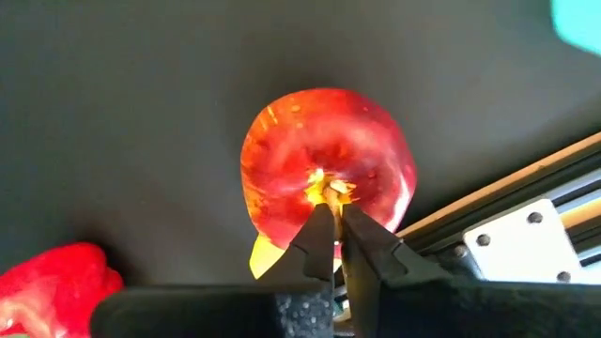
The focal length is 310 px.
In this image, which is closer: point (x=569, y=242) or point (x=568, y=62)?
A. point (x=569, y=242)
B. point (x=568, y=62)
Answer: B
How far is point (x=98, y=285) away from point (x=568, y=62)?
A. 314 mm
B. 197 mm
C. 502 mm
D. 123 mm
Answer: A
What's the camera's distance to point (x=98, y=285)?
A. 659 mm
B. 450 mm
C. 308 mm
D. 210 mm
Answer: D
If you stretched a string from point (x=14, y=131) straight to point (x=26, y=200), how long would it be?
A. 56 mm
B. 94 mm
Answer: A
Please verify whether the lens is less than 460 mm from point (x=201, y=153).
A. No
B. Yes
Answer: B
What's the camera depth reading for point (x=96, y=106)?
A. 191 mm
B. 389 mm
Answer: A
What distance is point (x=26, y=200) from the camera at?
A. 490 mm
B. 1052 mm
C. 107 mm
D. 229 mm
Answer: D
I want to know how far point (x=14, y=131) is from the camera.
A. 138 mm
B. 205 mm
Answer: B
